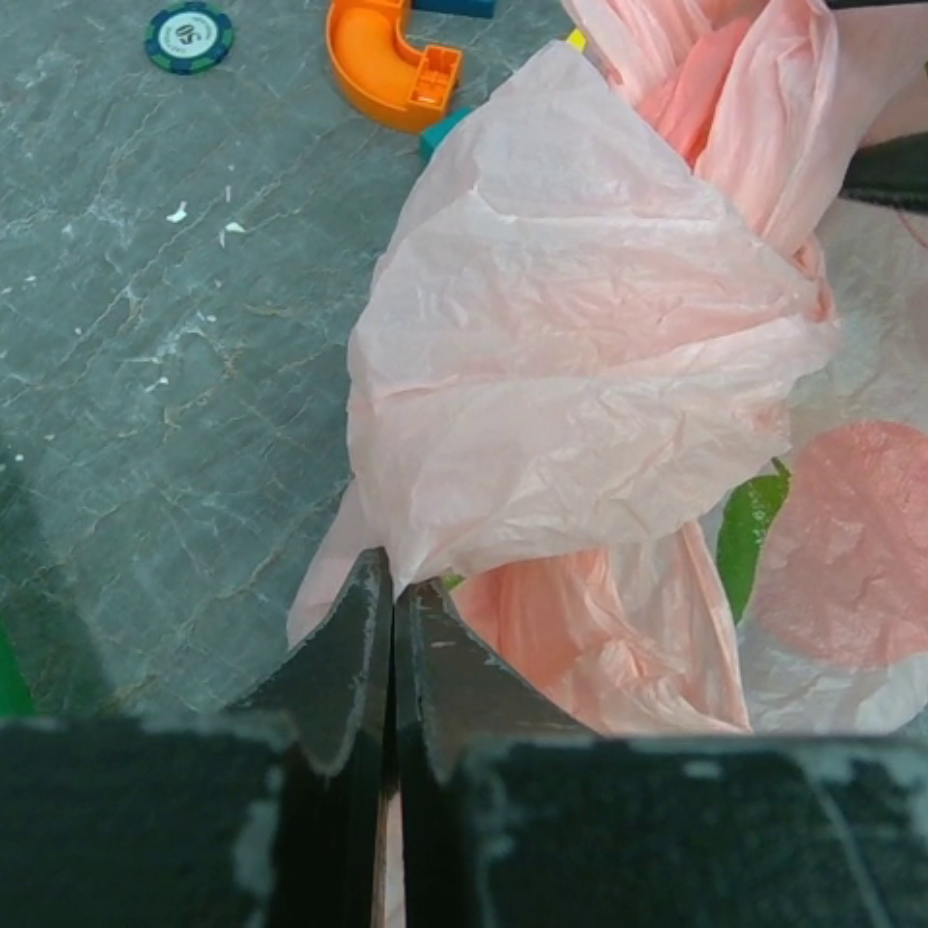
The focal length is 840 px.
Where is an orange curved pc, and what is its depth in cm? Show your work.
Pixel: (397, 82)
Endpoints: (333, 66), (461, 66)
Size in the image = 461 - 333 = 128 px
True size ≈ 5.4 cm
Distance = focal length · true size / size in the image = 840 · 5.4 / 128 = 35.4 cm
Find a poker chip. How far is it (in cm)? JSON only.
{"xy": [174, 53], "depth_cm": 37.1}
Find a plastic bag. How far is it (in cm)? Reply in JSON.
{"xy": [596, 329], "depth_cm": 13.4}
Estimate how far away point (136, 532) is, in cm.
30.4
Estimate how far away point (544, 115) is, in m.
0.148
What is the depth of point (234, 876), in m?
0.030
